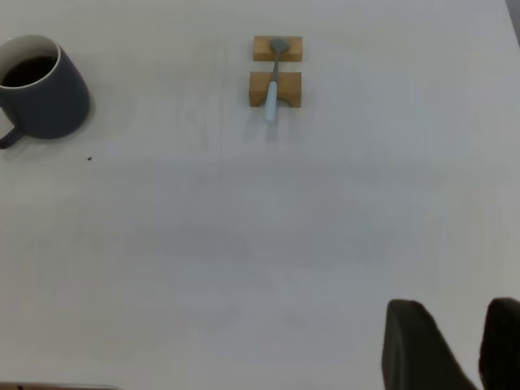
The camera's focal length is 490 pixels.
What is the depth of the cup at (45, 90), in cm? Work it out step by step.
Real span: about 11.1 cm
Edges: (45, 37), (45, 139)
Span in the image = 139 - 37 = 102 px
Distance from the camera = focal length * real span / span in the image = 490 * 11.1 / 102 = 53.3 cm
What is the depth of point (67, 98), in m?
0.546
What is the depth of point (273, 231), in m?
0.511
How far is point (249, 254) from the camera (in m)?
0.498
